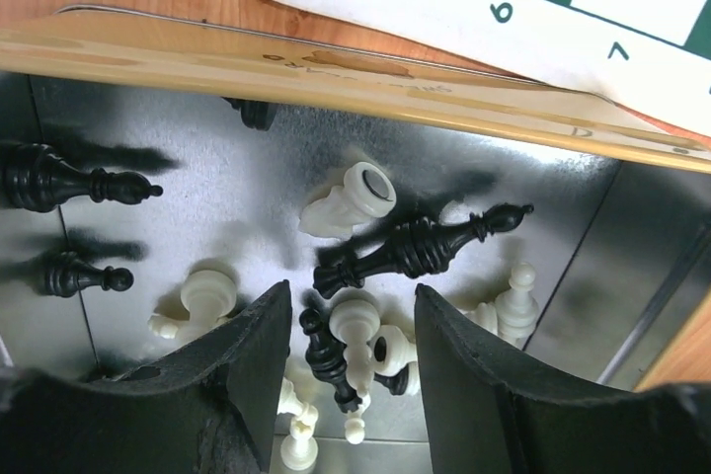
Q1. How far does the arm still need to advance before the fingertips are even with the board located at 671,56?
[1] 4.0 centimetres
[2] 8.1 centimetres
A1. 1

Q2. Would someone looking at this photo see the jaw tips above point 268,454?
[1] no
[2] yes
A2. 2

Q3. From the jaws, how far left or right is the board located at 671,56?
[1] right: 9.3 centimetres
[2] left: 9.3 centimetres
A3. 1

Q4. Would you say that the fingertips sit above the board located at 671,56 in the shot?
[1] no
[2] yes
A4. 1

